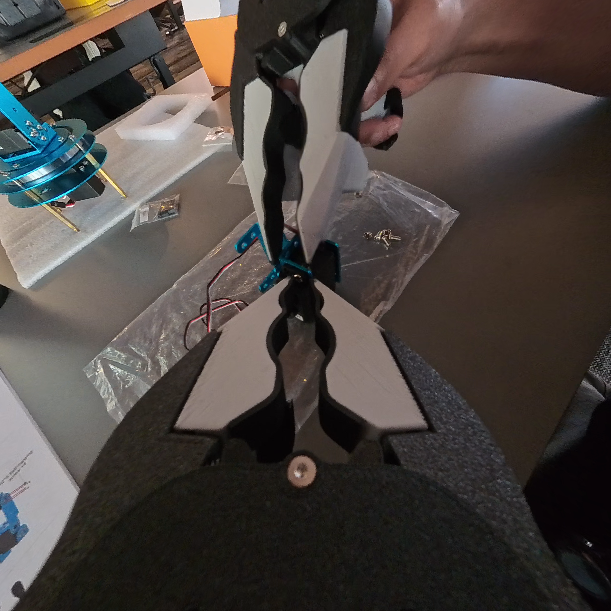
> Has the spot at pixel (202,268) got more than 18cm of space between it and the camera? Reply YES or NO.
YES.
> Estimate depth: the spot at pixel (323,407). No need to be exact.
7cm.
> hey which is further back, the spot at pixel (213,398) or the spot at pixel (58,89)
The spot at pixel (58,89).
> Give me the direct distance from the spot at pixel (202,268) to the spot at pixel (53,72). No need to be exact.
127cm.
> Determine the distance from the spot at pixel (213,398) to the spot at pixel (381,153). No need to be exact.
31cm.
